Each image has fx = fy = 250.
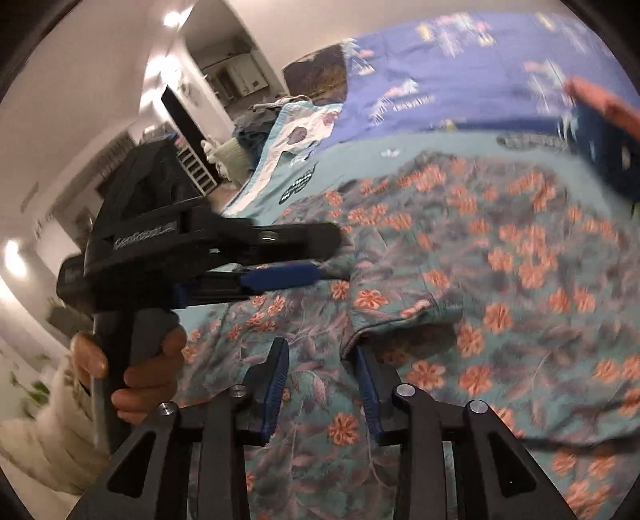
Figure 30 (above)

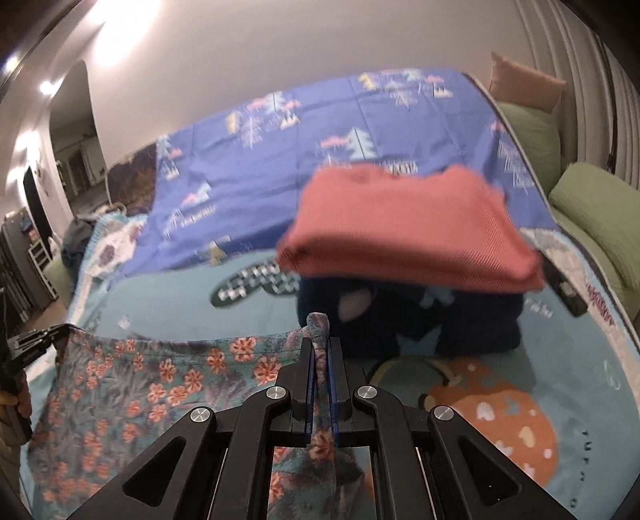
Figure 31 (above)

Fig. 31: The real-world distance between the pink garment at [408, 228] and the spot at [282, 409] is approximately 12.3 cm.
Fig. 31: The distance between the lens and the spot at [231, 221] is 61.9 cm.
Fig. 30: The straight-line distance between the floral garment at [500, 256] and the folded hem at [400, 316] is 10.1 cm.
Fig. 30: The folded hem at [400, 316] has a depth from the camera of 12.1 cm.
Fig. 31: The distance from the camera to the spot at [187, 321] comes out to 28.4 cm.
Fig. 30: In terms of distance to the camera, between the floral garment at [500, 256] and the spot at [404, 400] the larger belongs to the floral garment at [500, 256].
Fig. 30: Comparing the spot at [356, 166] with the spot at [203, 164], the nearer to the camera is the spot at [356, 166].
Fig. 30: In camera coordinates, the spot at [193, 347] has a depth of 23.4 cm.
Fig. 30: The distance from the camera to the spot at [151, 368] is 11.1 cm.
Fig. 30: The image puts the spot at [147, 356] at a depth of 11.3 cm.
